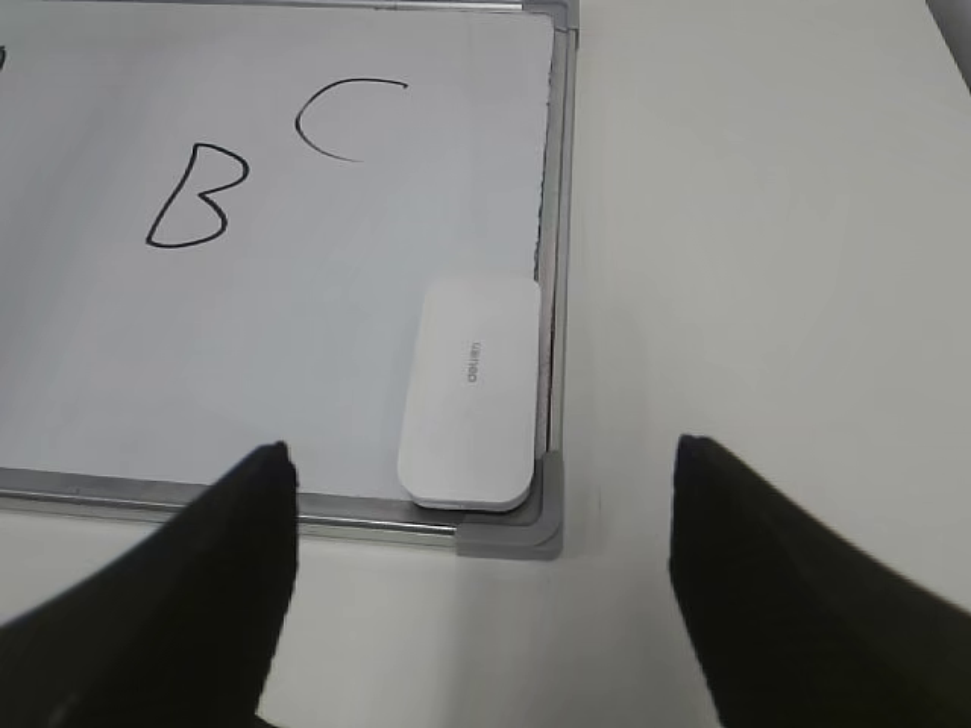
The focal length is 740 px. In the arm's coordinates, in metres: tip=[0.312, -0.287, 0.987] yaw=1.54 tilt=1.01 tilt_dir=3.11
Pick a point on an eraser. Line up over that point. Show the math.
Eraser: at (472, 389)
Spot straight below the gripper: (473, 690)
Error right in the image ≈ 0.000 m
Error up in the image ≈ 0.131 m
Image right, in the arm's axes = (cos(yaw), sin(yaw)) = (cos(1.54), sin(1.54)) = (0.031, 1.000)
Image up, in the arm's axes = (-sin(yaw), cos(yaw)) = (-1.000, 0.031)
Move = error right · image right + error up · image up = 0.000 · (0.031, 1.000) + 0.131 · (-1.000, 0.031) = (-0.131, 0.004) m
Goal = tip + move = (0.312, -0.287) + (-0.131, 0.004) = (0.181, -0.283) m
Distance to move = √((-0.131)² + 0.004²) = 0.131 m
Already lined up (within 0.02 m)? 0.131 ≥ 0.02, so no
